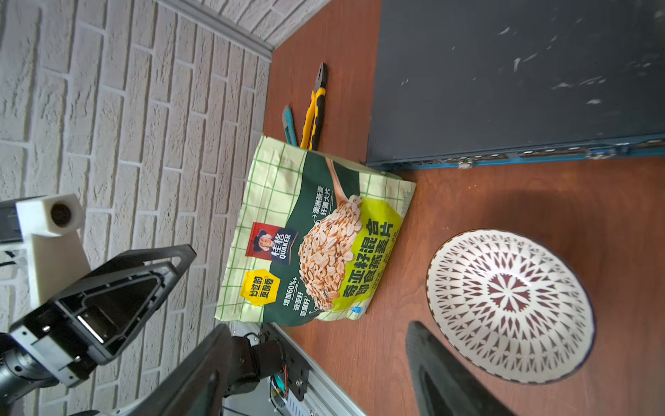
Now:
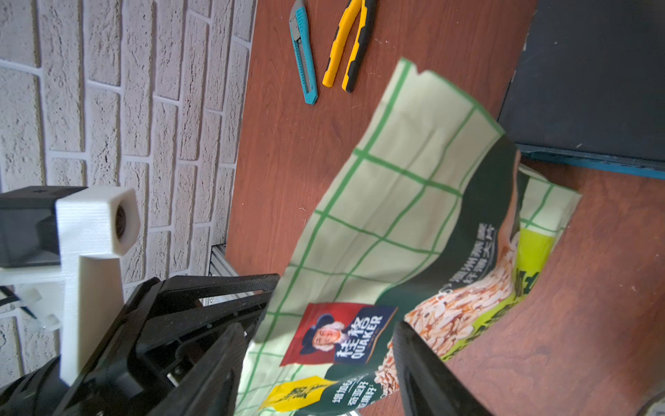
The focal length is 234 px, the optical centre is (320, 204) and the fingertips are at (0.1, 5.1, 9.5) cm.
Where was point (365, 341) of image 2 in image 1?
[284, 248]
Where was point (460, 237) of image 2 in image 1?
[306, 189]
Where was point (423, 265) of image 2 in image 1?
[293, 202]
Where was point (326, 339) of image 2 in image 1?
[265, 243]
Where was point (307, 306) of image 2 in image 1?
[253, 223]
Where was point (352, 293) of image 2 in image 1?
[272, 219]
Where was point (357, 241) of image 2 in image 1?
[264, 191]
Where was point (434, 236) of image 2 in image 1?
[293, 187]
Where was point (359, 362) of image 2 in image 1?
[285, 263]
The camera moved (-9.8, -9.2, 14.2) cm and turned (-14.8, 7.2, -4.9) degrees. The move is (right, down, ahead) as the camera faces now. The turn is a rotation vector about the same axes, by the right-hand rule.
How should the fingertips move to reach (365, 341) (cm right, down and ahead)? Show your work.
In image 1: (284, 248)
Lens distortion: small
Corrected for the turn = (284, 248) rotated by (14.8, -7.2, 4.9) degrees = (253, 183)
Disparity in y = 183 − 341 = -158 px
Pixels from centre = 183 − 204 = -21 px
Depth = (focal length × move down − pixels from centre × move ahead) / disparity = (234 × (-9.2) − (-21) × 14.2) / (-158) = (-2152.8 − (-298.2)) / (-158) = -1854.6 / (-158) = 11.7 cm
Right of the camera ≈ 2.3 cm
Down from the camera ≈ 6.4 cm
From the fingertips = (right, down, depth) − fingertips = (2.3, 6.4, 11.7) − (0.1, 5.1, 9.5) = (2.2, 1.3, 2.2) cm
Between the fingers? no
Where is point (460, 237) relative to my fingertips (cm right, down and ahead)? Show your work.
In image 1: (306, 189)
Lens distortion: small
Corrected for the turn = (306, 189) rotated by (14.8, -7.2, 4.9) degrees = (279, 123)
Disparity in x = 279 − 460 = -181 px
Pixels from centre = 279 − 320 = -41 px
Depth = (focal length × move right − pixels from centre × move ahead) / disparity = (234 × (-9.8) − (-41) × 14.2) / (-181) = (-2293.2 − (-582.2)) / (-181) = -1711 / (-181) = 9.5 cm
Right of the camera = (x − centre x) × depth / focal length = (460 − 320) × 9.5 / 234 = 5.7 cm
Down from the camera = (y − centre y) × depth / focal length = (237 − 204) × 9.5 / 234 = 1.3 cm
From the fingertips = (right, down, depth) − fingertips = (5.7, 1.3, 9.5) − (0.1, 5.1, 9.5) = (5.6, -3.8, 0.0) cm
Between the fingers? no
